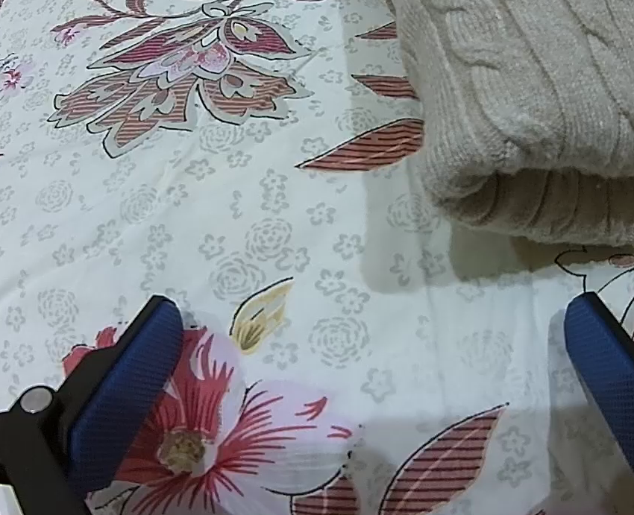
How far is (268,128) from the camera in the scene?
0.116 metres

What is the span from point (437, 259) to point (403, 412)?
0.111 ft

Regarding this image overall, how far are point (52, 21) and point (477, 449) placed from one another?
0.705 feet

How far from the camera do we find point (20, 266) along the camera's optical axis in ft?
0.337

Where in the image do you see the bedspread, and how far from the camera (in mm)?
(4, 167), 120 mm

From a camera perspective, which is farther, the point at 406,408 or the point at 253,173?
the point at 253,173

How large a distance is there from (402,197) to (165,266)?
0.057 meters

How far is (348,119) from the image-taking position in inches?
4.55

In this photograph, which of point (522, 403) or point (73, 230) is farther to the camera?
point (73, 230)

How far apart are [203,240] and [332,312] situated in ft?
0.112

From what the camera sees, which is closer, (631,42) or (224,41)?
(631,42)

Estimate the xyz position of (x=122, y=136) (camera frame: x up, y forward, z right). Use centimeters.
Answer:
(3.3, 12.0, -5.7)

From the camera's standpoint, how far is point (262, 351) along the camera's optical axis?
3.56 inches

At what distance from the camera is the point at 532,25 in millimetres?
62

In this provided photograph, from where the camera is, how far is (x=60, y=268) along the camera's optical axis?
4.00 inches

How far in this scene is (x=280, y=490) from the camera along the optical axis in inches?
3.04

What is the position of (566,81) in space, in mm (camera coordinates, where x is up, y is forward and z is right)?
(27, 60, 39)

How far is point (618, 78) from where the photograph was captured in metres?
0.061
